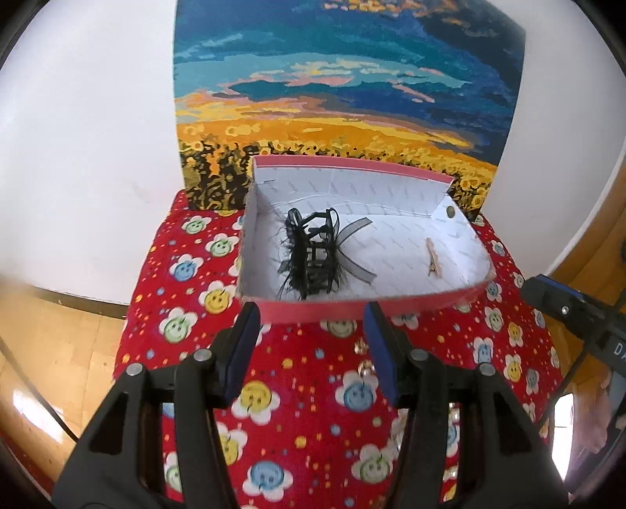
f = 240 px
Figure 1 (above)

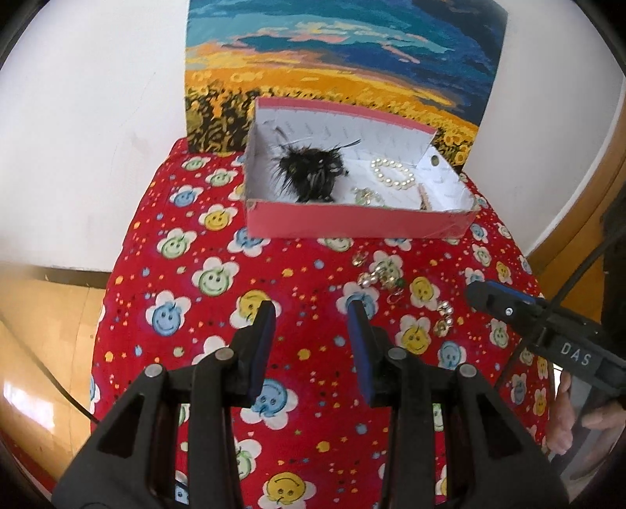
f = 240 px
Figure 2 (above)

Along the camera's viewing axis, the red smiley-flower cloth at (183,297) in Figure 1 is 9 inches out.
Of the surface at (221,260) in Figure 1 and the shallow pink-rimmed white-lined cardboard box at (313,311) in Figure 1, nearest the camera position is the shallow pink-rimmed white-lined cardboard box at (313,311) in Figure 1.
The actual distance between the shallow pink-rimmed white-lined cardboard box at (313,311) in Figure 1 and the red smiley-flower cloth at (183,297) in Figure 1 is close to 5 inches.
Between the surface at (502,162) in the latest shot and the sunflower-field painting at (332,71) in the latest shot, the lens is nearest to the sunflower-field painting at (332,71) in the latest shot.
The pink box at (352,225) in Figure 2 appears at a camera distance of 9 inches.
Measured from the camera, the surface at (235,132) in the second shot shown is 12 inches away.
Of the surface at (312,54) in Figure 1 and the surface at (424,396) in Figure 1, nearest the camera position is the surface at (424,396) in Figure 1.
